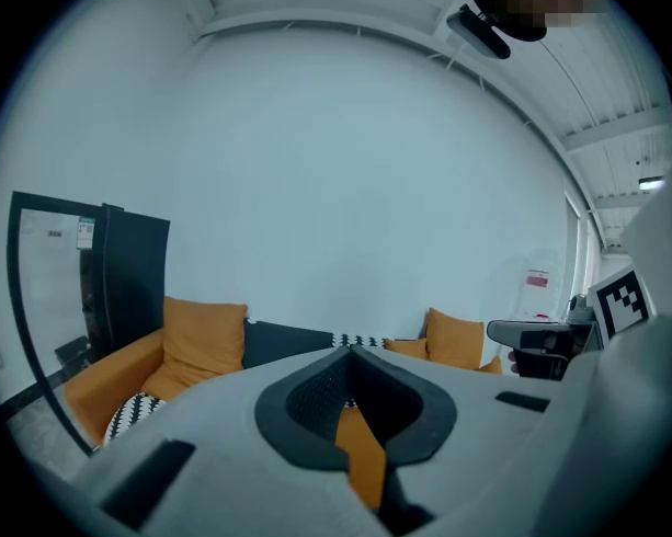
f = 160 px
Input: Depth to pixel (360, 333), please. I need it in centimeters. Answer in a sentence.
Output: From where the picture was taken, pixel (360, 333) is about 73.3 centimeters away.
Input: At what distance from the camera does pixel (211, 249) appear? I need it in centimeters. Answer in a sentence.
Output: In this image, the depth of pixel (211, 249) is roughly 65.3 centimeters.
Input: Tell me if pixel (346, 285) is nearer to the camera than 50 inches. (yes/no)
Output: Yes
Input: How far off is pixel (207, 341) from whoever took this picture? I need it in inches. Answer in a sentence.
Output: Relative to the camera, pixel (207, 341) sits at a depth of 20.5 inches.
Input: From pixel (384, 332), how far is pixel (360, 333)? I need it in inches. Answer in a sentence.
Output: A string stretched from pixel (384, 332) to pixel (360, 333) would measure 4.6 inches.
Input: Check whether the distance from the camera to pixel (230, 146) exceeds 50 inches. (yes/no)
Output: No
